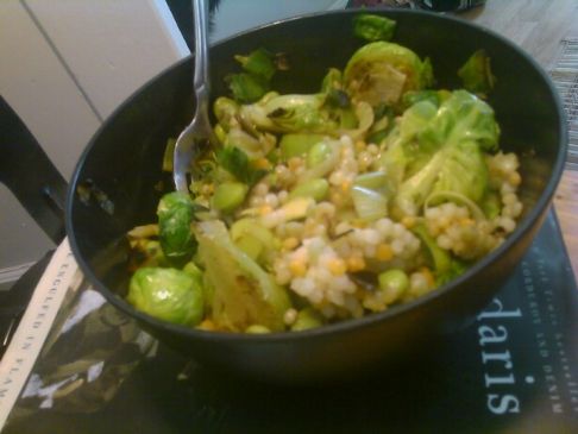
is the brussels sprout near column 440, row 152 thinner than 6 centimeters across yep
